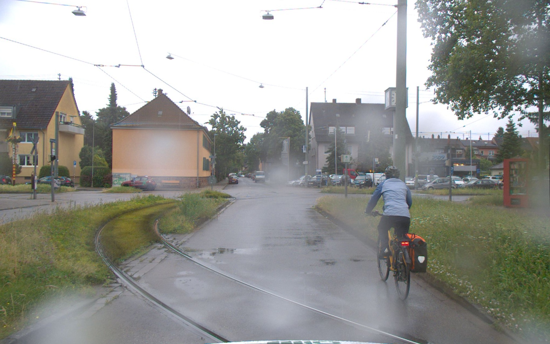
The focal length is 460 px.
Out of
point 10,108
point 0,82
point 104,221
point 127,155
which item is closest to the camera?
point 104,221

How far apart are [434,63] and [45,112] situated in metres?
50.7

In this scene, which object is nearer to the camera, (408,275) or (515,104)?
(408,275)

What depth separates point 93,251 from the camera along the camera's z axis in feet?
28.6

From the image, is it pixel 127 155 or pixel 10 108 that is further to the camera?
pixel 10 108

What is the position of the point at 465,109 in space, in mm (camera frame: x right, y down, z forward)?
(10763, -3260, 26750)

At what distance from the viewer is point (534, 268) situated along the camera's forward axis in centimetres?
585

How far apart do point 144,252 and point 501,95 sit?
22542 mm

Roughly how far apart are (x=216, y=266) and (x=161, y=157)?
158 ft

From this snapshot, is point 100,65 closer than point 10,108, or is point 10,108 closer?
point 100,65

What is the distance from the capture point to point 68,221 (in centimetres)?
1228

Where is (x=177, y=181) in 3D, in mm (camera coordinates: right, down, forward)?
(-11942, 1307, 54056)

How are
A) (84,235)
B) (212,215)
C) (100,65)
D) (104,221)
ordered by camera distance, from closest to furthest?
1. (84,235)
2. (104,221)
3. (212,215)
4. (100,65)

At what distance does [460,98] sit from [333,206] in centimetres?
1028

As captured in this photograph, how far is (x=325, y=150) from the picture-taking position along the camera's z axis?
75906 millimetres

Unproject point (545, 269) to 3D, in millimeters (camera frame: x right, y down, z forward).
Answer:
(3263, 1170, 5681)

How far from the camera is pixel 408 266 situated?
582cm

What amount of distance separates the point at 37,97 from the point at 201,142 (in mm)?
24046

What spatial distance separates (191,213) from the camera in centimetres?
1387

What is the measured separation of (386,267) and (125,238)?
21.6ft

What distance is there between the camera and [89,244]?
31.2 feet

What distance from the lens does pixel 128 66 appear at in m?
17.7

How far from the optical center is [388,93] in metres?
19.2
